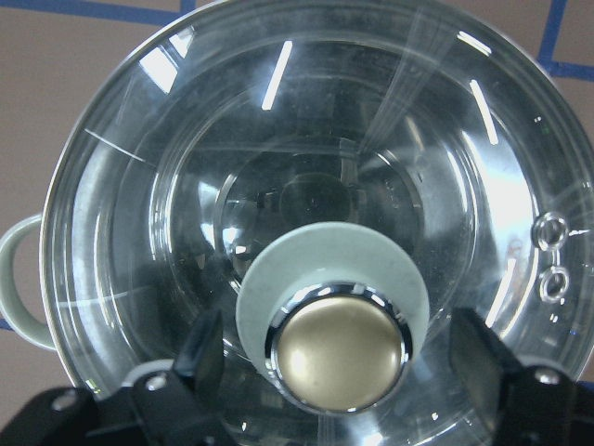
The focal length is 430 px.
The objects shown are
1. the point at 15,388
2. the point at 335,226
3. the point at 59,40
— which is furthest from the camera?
the point at 15,388

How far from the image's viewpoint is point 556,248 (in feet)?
0.622

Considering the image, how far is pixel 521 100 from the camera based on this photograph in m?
0.173

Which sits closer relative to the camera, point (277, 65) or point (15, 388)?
point (277, 65)

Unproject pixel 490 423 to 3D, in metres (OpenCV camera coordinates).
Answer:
(0.049, 0.053, 0.114)

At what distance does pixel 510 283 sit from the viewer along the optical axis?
8.58 inches

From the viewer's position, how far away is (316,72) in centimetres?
19.2

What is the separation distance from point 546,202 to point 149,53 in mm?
175

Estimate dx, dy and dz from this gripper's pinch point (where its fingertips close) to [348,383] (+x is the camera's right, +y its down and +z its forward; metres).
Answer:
(0.001, 0.009, -0.032)

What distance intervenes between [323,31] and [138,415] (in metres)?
0.148

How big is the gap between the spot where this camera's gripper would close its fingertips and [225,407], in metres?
0.105

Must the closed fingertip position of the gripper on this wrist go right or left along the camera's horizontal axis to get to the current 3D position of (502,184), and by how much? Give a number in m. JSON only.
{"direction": "right", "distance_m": 0.079}

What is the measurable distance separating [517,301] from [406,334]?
11.2cm

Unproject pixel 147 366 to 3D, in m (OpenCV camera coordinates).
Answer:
(-0.048, 0.044, 0.133)

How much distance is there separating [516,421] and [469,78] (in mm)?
137

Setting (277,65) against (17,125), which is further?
(17,125)

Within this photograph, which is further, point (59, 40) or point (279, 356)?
point (59, 40)

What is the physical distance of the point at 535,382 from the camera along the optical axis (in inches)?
3.99

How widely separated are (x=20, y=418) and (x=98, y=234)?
108 mm

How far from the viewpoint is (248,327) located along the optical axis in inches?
5.94

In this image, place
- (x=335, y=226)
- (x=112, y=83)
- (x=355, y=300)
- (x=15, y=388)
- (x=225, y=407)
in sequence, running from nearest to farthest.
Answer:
(x=355, y=300)
(x=335, y=226)
(x=112, y=83)
(x=225, y=407)
(x=15, y=388)

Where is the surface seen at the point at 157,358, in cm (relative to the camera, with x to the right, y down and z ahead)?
(-7.2, 6.7, 21.3)

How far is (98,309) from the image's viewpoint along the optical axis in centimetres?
19.3

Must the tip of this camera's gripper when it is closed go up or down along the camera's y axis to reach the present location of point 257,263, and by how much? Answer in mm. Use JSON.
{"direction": "up", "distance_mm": 24}

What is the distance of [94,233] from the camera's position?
0.187m

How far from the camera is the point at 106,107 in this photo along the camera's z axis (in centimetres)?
17.2

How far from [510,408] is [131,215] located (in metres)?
0.169
